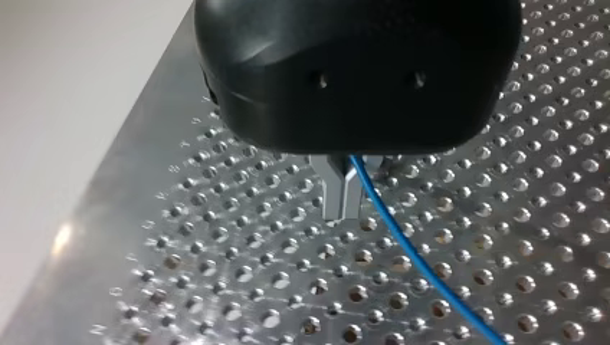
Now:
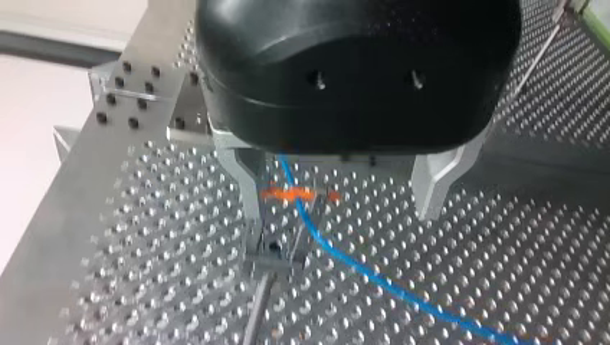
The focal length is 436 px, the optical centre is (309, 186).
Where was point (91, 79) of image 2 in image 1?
out of view
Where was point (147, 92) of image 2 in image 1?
out of view
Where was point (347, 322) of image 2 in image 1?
[503, 143]
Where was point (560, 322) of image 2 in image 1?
out of view
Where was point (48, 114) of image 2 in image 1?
out of view
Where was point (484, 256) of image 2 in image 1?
out of view
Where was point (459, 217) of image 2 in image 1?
out of view
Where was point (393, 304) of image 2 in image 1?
[569, 126]
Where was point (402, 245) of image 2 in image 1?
[585, 63]
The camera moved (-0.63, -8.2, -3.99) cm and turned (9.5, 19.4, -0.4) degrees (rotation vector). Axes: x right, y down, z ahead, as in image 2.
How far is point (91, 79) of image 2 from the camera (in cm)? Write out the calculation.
Same point in image 1: out of view, so can't triangulate
Depth ≈ 50.0 cm
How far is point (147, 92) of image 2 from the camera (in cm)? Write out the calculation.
Same point in image 1: out of view, so can't triangulate
Depth ≈ 46.4 cm
